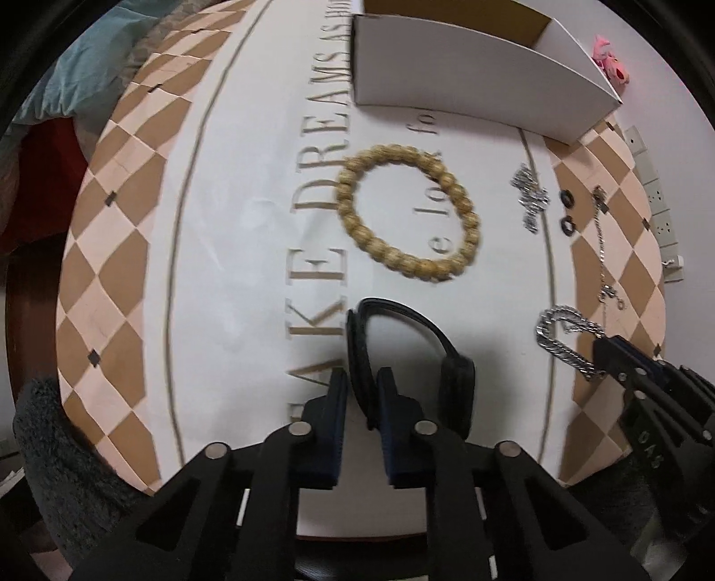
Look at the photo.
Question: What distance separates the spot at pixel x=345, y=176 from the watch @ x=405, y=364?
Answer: Between the spot at pixel x=345, y=176 and the watch @ x=405, y=364, the distance is 10.2cm.

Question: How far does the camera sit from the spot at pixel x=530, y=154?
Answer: The estimated depth of the spot at pixel x=530, y=154 from the camera is 14.3cm.

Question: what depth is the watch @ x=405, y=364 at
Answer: Measured from the camera, the watch @ x=405, y=364 is 13.1cm away.

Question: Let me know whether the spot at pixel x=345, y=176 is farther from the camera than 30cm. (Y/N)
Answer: N.

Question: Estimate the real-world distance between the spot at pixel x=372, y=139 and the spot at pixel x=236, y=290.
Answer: Taking depth into account, the spot at pixel x=372, y=139 and the spot at pixel x=236, y=290 are 11.5cm apart.

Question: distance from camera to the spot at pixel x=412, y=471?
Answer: Along the camera's viewing axis, the spot at pixel x=412, y=471 is 6.5cm out.

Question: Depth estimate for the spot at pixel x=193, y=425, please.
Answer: Judging by eye, the spot at pixel x=193, y=425 is 12.5cm from the camera.

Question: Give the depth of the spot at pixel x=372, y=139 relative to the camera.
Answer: The distance between the camera and the spot at pixel x=372, y=139 comes out to 14.0cm.

